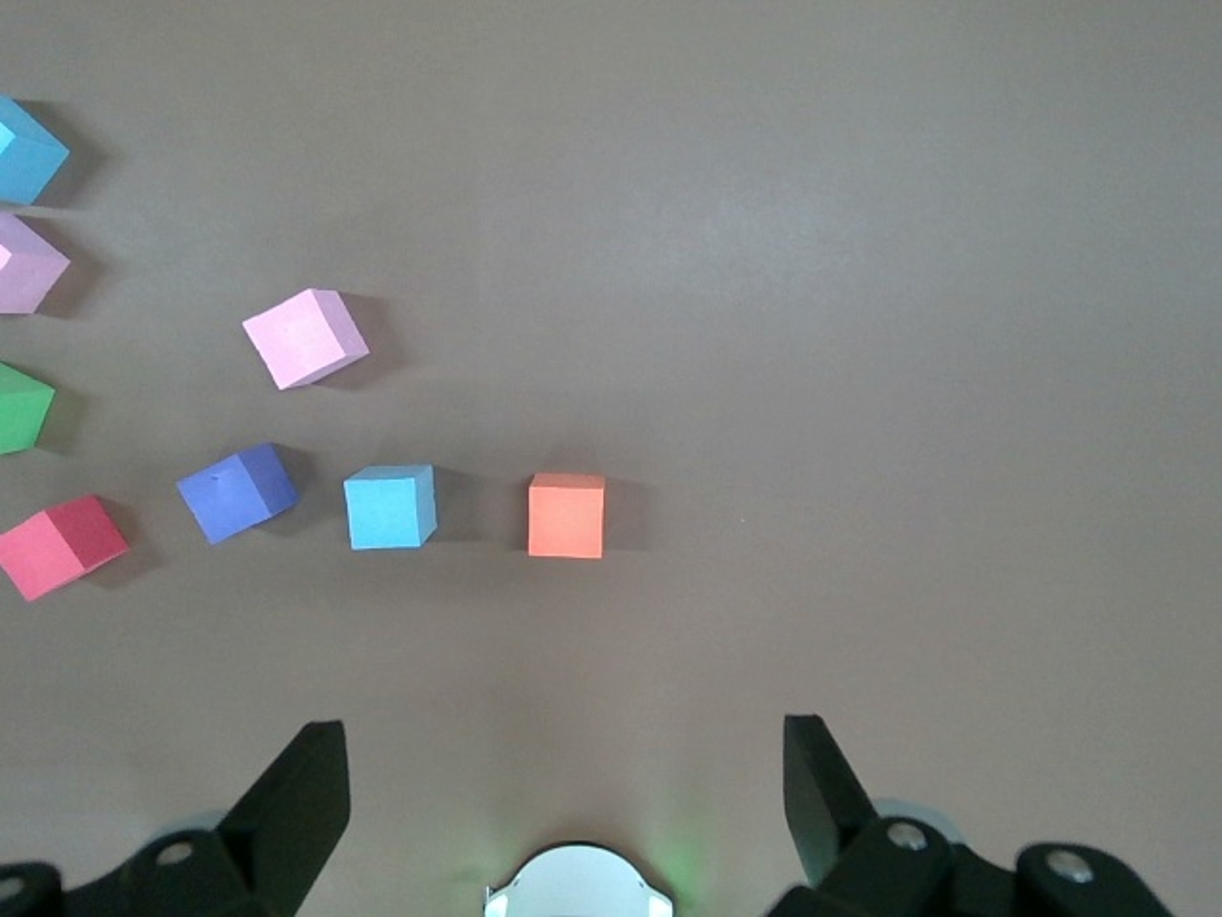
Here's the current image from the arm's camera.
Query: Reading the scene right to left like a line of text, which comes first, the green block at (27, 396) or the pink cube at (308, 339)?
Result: The pink cube
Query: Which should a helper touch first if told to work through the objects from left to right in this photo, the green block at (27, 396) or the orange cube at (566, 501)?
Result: The green block
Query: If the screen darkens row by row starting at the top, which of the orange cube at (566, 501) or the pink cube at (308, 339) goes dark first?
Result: The pink cube
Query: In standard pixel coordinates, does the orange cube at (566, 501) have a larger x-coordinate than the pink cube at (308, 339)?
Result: Yes
